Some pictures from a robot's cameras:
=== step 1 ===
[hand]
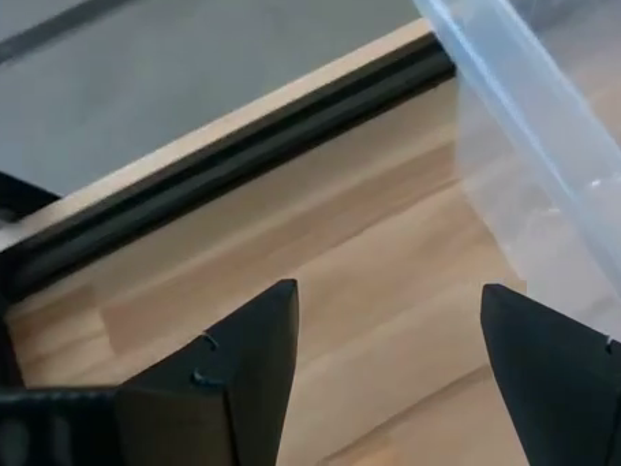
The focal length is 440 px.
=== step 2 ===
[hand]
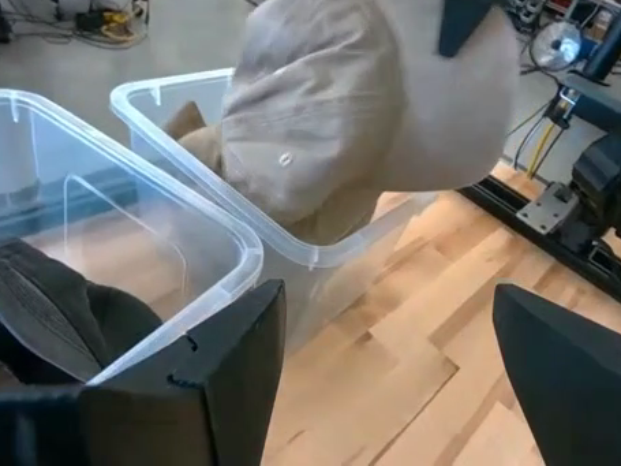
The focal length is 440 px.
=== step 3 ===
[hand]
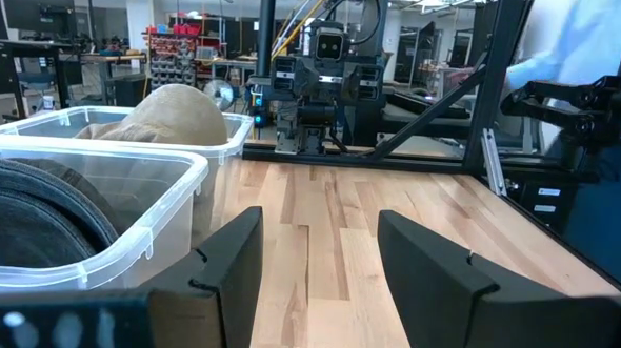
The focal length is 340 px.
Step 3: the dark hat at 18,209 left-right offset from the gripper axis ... Left by 7.5in
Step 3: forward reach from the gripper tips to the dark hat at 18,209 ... 3.9in
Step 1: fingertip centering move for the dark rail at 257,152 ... Left by 2.6in; up by 0.3in
